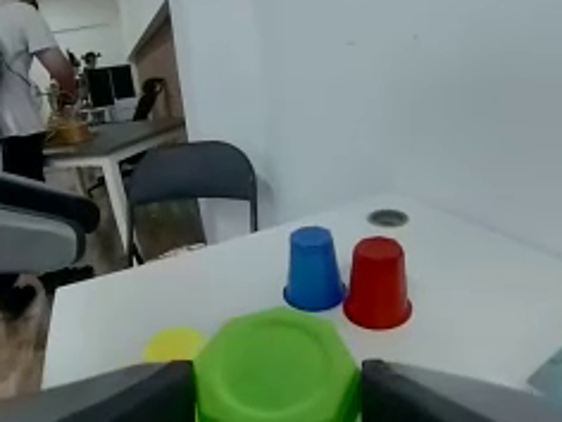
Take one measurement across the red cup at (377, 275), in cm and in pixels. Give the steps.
Physical span ≈ 9.4 cm
Opposite edges: (377, 237), (377, 330)
Span in pixels = 330 - 237 = 93 px
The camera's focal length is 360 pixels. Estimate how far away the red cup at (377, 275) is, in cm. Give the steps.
Distance = focal length × physical span / span in pixels = 360 × 9.4 / 93 = 36.4 cm
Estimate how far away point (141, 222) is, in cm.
273.4
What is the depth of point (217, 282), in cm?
45.8
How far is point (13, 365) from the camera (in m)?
1.350
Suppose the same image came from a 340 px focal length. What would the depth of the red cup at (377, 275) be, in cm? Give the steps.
Distance = focal length × physical span / span in pixels = 340 × 9.4 / 93 = 34.4 cm
